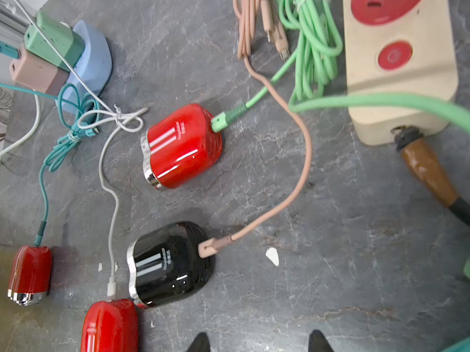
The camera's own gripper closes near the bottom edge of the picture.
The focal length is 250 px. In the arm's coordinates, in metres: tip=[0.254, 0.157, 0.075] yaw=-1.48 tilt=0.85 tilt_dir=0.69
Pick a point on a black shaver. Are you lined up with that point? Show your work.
Black shaver: at (168, 264)
Spot straight below the gripper: (315, 318)
Gap right in the image: about -0.094 m
Gap up in the image: about 0.029 m
Image right, in the arm's axes = (cos(yaw), sin(yaw)) = (cos(-1.48), sin(-1.48)) = (0.091, -0.996)
Image up, in the arm's axes = (-sin(yaw), cos(yaw)) = (0.996, 0.091)
Move = gap right * image right + gap up * image up = -0.094 * (0.091, -0.996) + 0.029 * (0.996, 0.091) = (0.020, 0.096) m
New position = tip + move = (0.254, 0.157) + (0.020, 0.096) = (0.274, 0.253) m
Distance to move = sqrt(0.020^2 + 0.096^2) = 0.098 m
Lined up (within 0.02 m)? 0.098 >= 0.02, so no
